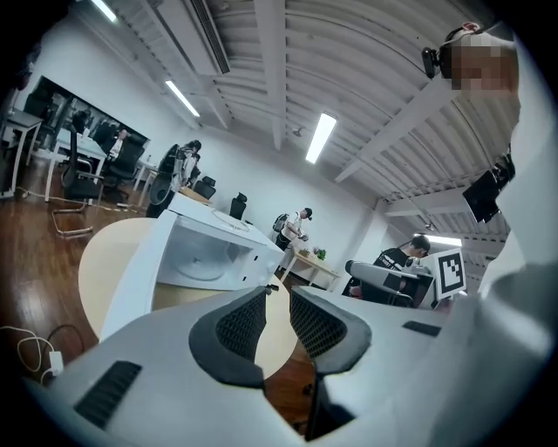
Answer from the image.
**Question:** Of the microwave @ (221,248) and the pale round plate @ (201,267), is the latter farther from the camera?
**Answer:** No

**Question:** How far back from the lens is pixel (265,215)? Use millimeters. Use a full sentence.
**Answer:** In this image, the depth of pixel (265,215) is roughly 3253 millimeters.

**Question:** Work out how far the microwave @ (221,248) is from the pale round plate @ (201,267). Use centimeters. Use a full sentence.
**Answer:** The distance from the microwave @ (221,248) to the pale round plate @ (201,267) is 19.0 centimeters.

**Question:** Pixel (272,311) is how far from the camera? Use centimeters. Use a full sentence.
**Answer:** Pixel (272,311) has a depth from the camera of 53.1 centimeters.

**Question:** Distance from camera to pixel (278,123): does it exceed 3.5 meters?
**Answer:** No

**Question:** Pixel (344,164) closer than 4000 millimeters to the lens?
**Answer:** Yes

